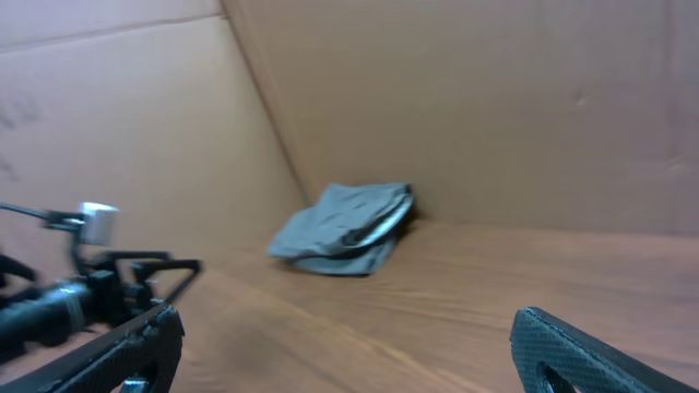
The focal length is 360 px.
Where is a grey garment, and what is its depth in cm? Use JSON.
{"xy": [355, 214], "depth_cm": 73.8}
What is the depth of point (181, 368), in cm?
52.2
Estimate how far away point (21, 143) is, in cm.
73.4
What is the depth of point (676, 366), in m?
0.317
